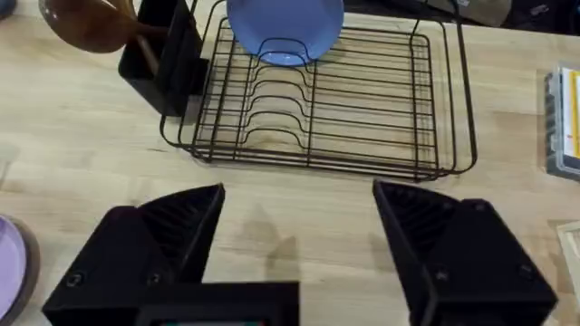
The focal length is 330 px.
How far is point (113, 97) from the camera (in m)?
0.541
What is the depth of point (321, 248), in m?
0.459
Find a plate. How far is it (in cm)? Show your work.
Position in the image: (286, 30)
Endpoints: (234, 33), (339, 33)
Apparent size = 339 - 234 = 105 px
Physical size: about 16.5 cm
Distance from the camera = focal length * physical size / apparent size = 330 * 16.5 / 105 = 51.9 cm
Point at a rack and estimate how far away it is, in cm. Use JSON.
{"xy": [363, 112], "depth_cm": 54.0}
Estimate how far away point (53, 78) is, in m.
0.552
